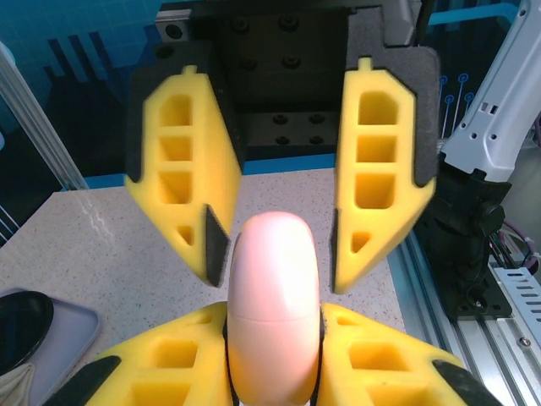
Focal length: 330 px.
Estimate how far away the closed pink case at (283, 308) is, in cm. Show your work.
Physical size ~ 1.9 cm
Opposite edges: (227, 308), (319, 308)
Size in the image = 319 - 227 = 92 px
Distance = focal length * physical size / size in the image = 330 * 1.9 / 92 = 6.8 cm
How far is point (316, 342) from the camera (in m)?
0.066
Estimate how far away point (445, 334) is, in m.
0.373
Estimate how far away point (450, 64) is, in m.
0.594
